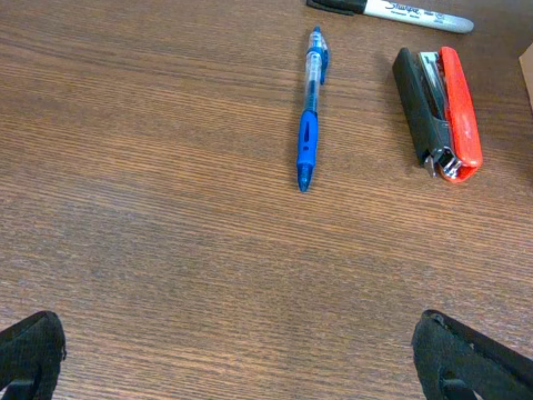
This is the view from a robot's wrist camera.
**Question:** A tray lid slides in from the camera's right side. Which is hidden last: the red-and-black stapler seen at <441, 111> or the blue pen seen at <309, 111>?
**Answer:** the blue pen

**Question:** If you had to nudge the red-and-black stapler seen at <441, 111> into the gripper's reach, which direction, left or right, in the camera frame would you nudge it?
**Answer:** left

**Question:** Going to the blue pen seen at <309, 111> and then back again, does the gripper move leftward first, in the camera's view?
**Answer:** no

